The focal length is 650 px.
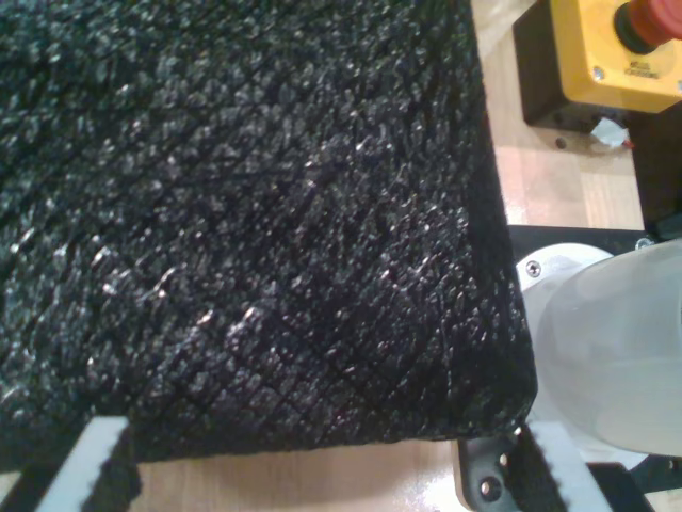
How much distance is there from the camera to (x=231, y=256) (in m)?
0.203

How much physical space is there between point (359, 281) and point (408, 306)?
0.019m

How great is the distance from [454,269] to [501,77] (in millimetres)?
192

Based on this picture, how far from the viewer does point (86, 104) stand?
20.2 centimetres

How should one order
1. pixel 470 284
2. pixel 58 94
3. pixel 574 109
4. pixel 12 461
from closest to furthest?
pixel 12 461, pixel 58 94, pixel 470 284, pixel 574 109

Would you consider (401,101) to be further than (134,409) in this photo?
Yes

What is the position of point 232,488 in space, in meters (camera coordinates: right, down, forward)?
(-0.047, 0.097, 0.279)

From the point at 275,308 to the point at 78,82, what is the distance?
0.093 meters

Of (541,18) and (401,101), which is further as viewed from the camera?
(541,18)

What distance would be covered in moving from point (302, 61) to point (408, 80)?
0.143 feet

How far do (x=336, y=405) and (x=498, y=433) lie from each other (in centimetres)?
6.3

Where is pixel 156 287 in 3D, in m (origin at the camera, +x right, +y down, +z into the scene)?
(-0.055, 0.008, 0.192)

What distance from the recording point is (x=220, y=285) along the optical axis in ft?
0.654

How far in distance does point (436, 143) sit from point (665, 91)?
175 millimetres

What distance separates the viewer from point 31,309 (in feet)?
0.592

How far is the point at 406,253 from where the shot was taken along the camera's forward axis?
22.5 centimetres

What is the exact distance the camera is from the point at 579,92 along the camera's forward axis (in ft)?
1.125

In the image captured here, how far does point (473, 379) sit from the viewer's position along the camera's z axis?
22.5cm

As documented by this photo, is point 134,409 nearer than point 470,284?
Yes

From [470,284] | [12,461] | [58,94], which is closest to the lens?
[12,461]

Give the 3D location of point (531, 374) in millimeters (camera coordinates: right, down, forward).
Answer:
(69, 42, 238)

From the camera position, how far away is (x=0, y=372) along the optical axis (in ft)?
0.578

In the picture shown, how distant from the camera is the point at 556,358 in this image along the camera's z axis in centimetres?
29.4
